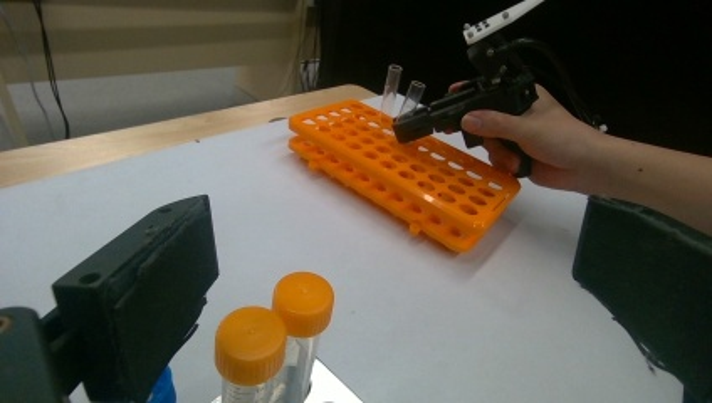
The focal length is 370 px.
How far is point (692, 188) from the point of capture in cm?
29.8

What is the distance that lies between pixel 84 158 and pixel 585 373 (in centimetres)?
51.5

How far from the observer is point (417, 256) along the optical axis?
340 millimetres

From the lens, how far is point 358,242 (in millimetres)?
341

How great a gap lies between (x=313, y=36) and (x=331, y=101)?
4.375 feet

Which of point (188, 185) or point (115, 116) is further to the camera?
point (115, 116)

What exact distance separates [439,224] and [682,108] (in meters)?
0.875

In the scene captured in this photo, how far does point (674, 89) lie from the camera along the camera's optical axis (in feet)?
2.766

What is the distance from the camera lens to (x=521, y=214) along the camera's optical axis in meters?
0.430

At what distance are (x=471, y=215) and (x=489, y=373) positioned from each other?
0.127 metres

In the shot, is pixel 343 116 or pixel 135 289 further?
pixel 343 116

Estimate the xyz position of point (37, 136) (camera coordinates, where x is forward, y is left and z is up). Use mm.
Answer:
(1316, 1157, 236)

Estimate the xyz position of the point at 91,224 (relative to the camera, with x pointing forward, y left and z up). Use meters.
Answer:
(0.299, 0.218, -0.019)

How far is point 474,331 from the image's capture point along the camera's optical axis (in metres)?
0.282

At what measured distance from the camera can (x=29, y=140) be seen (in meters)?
1.308

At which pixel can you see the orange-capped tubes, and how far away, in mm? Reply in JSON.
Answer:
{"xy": [277, 331], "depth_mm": 110}

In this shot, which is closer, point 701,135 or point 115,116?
point 701,135

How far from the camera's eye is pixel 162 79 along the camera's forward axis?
2.170 meters
